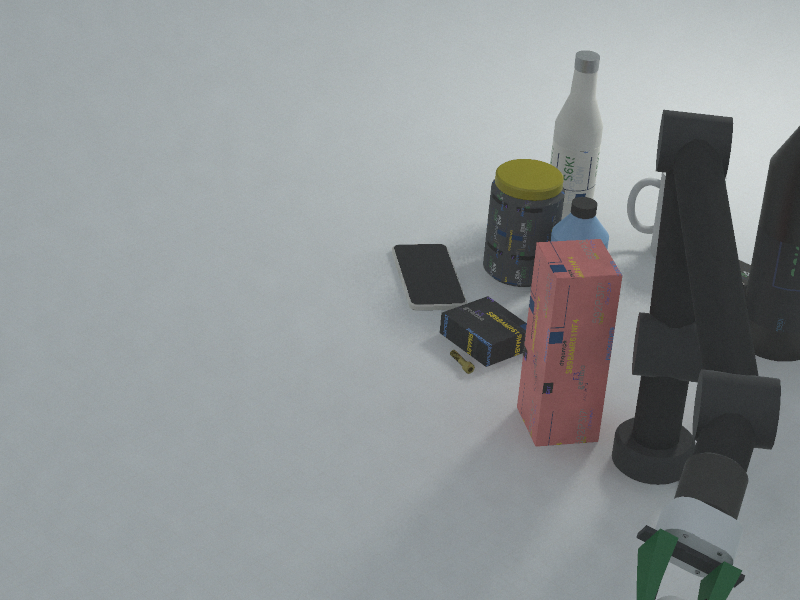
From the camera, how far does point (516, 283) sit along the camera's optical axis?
2628 millimetres

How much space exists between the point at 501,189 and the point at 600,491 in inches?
17.78

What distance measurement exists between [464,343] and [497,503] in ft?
0.948

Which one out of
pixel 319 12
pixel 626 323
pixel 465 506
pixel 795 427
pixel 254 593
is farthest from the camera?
pixel 319 12

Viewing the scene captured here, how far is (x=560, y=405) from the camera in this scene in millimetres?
2330

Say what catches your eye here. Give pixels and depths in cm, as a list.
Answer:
- box (484, 330): 249.1 cm

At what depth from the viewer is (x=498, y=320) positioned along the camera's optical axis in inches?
98.90

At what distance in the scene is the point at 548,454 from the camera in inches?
92.23

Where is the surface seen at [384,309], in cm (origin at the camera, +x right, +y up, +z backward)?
(-1.8, -1.1, -257.1)

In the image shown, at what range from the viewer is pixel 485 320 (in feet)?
8.235

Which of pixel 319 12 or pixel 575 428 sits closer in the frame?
pixel 575 428

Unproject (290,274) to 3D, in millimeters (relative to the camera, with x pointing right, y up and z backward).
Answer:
(-132, 31, -2623)

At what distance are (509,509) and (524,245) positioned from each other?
0.447 metres

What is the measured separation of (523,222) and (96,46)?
0.838 m

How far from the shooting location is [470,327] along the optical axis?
249.5 centimetres

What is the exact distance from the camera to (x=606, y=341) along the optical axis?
2.299 m

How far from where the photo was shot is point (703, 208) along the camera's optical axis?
2157 mm

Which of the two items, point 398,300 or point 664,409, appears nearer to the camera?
point 664,409
